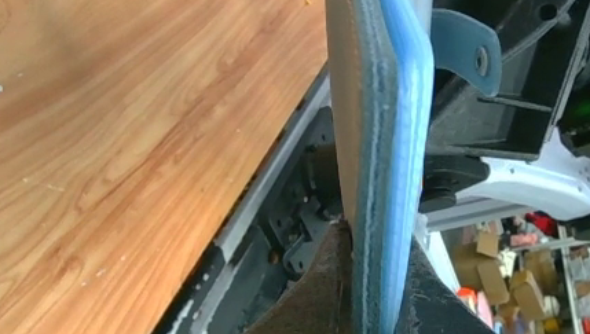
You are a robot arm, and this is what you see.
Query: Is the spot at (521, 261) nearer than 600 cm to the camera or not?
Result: yes
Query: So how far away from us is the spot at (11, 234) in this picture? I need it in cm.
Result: The camera is separated from the spot at (11, 234) by 26.3 cm.
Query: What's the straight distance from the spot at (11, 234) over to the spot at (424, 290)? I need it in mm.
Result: A straight line from the spot at (11, 234) to the spot at (424, 290) would be 214 mm long.
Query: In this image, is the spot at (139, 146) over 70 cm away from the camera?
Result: no
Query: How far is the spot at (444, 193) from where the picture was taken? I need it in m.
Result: Relative to the camera, the spot at (444, 193) sits at a depth of 0.447 m.
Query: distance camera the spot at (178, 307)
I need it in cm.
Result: From where the picture was taken, the spot at (178, 307) is about 34.4 cm away.
